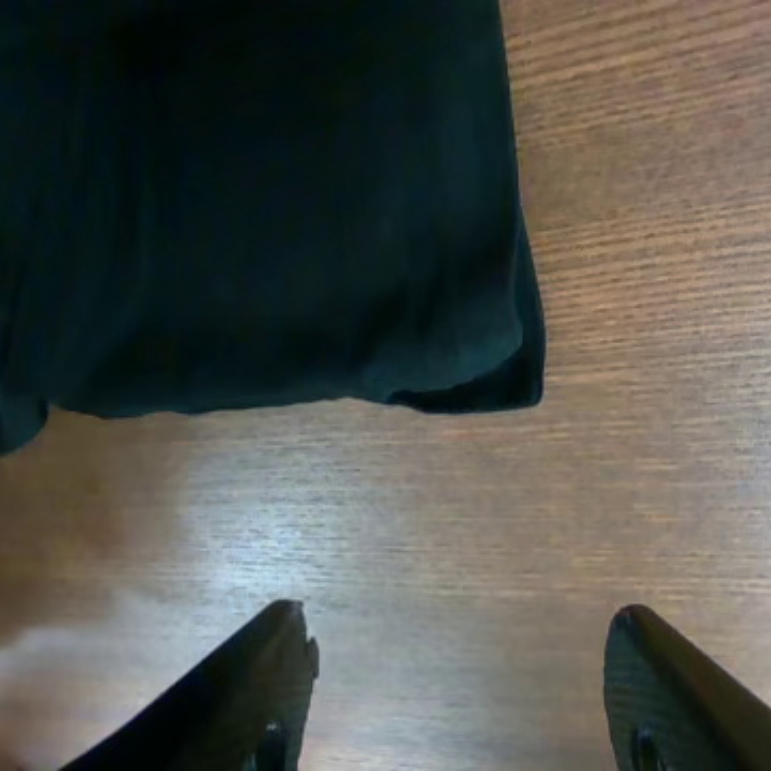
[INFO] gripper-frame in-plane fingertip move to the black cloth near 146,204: Left 9 cm; up 4 cm.
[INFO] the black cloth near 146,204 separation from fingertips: 16 cm.
